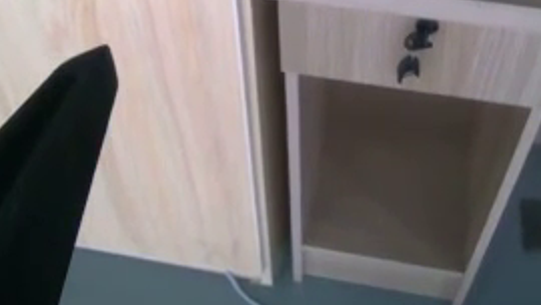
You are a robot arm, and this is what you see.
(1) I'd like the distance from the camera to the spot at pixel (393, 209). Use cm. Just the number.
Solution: 101.8
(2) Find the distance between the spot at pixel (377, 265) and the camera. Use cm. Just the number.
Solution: 99.6
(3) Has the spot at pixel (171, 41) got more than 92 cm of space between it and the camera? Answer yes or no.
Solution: No
